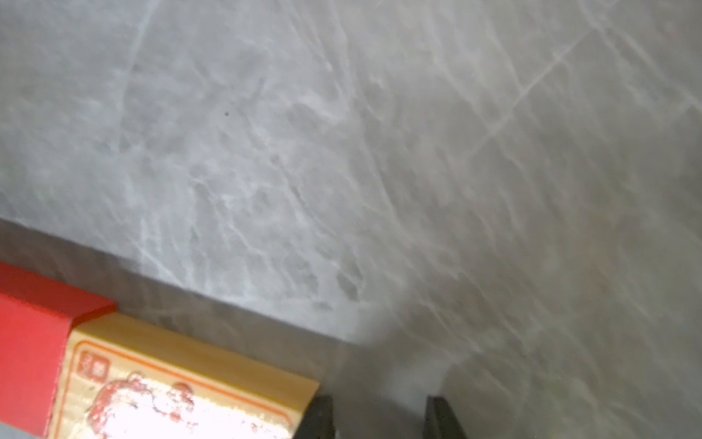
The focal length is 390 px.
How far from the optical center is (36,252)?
120 mm

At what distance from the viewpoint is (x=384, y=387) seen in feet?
0.336

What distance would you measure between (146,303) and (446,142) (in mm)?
91

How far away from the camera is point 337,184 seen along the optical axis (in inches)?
4.02

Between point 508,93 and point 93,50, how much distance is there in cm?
11.4

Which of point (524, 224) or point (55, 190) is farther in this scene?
point (55, 190)

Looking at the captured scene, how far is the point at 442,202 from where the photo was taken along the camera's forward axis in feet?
0.319

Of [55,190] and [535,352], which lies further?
[55,190]

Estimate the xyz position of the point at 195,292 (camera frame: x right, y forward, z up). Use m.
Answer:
(-0.042, 0.111, -0.018)

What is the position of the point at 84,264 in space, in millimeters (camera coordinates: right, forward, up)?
(-75, 117, -11)

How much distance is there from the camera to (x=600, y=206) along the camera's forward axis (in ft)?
0.296

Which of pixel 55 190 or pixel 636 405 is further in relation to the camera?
pixel 55 190

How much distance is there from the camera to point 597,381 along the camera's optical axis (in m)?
0.092

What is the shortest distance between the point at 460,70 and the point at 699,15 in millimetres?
56

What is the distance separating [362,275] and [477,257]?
0.095 feet

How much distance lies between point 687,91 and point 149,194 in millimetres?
138

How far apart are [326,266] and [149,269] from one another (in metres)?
0.050

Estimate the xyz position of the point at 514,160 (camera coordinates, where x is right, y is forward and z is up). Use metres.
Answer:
(0.040, 0.093, 0.013)

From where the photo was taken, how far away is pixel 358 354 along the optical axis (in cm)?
10.3

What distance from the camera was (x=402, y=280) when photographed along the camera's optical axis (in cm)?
10.0

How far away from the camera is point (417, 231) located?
0.099 meters
